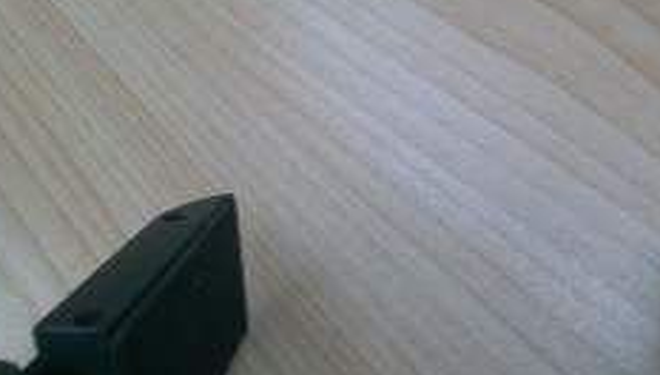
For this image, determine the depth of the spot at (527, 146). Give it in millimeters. 114mm
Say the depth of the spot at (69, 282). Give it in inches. 4.5in
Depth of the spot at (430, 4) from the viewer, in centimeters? 13.4cm
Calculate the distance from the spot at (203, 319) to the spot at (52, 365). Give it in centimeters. 2.0cm
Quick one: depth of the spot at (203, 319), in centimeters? 8.0cm
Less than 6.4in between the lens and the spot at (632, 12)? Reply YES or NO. YES
